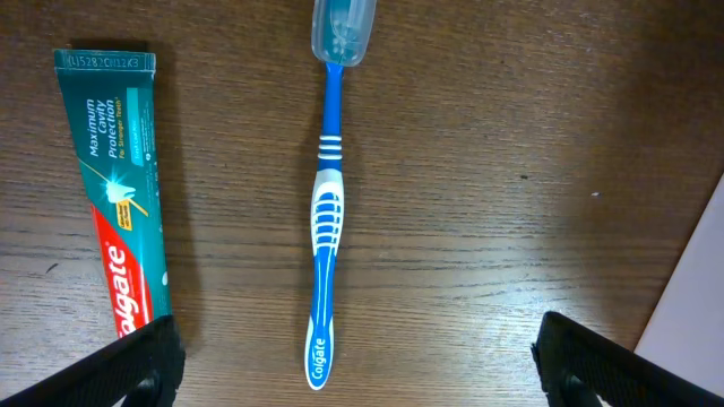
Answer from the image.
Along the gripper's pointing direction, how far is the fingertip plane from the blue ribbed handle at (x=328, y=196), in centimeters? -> ~5.9 cm
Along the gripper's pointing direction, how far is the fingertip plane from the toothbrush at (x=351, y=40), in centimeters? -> ~5.7 cm
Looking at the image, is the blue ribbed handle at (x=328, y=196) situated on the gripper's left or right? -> Left
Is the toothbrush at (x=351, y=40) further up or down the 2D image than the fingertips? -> Up
